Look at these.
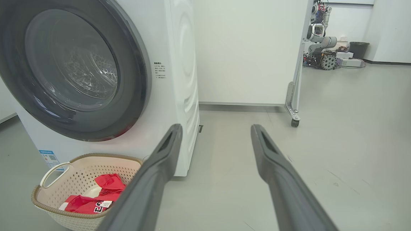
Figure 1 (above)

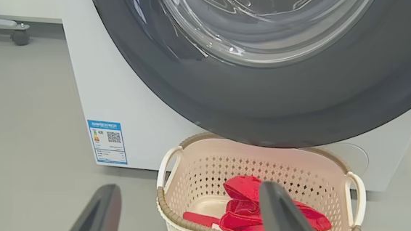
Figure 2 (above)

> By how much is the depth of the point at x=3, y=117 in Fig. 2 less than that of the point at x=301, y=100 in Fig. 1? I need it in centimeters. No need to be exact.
58
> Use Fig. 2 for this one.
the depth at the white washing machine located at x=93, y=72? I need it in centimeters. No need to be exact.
64
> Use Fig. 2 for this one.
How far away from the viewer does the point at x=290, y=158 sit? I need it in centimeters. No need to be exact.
61
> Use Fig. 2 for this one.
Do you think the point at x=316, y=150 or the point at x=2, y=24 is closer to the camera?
point at x=316, y=150
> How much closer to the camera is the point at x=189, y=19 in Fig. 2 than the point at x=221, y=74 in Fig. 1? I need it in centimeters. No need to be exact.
60
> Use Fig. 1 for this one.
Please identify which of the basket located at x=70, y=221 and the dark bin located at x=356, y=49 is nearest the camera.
basket
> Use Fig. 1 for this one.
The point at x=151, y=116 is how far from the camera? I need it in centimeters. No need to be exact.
56
